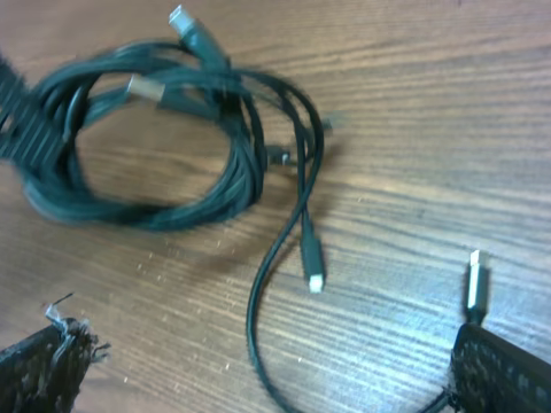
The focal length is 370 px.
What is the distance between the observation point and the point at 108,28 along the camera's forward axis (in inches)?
17.23

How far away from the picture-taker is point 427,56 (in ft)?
0.857

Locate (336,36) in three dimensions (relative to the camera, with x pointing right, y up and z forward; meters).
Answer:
(0.050, 0.138, 0.301)

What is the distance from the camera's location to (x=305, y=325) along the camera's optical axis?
0.678 feet

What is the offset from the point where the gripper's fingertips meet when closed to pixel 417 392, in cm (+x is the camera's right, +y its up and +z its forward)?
(6.7, -5.4, 8.1)

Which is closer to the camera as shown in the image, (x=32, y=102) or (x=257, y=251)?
(x=32, y=102)

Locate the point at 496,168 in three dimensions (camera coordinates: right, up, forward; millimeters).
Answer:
(125, 22, 210)

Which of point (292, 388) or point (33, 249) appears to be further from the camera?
point (33, 249)

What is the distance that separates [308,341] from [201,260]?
0.089m

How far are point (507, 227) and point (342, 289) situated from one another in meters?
0.093

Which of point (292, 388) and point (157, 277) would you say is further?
point (157, 277)

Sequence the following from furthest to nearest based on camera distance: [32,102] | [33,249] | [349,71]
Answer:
[33,249], [349,71], [32,102]

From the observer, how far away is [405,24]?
0.924ft

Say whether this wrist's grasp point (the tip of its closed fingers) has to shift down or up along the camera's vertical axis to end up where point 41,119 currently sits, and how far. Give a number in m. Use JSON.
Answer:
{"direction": "up", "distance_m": 0.069}

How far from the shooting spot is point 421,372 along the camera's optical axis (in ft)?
0.587

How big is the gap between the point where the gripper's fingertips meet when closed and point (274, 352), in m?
0.120

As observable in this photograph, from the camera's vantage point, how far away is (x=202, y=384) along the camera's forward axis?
21.1 cm

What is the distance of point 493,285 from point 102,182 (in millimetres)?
293

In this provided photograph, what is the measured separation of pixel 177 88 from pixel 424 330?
16.3 centimetres

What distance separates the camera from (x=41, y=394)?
3.02 inches

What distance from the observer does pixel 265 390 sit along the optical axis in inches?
7.80

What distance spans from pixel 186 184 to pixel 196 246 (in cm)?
5.5

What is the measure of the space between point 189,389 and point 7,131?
0.526 ft

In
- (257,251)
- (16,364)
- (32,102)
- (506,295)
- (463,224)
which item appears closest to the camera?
(16,364)

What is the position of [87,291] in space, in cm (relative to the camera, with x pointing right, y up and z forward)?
(-13.6, -6.2, 26.8)

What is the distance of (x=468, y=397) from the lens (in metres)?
0.089

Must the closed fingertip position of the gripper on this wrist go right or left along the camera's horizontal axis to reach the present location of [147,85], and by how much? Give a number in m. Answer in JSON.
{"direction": "left", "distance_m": 0.051}
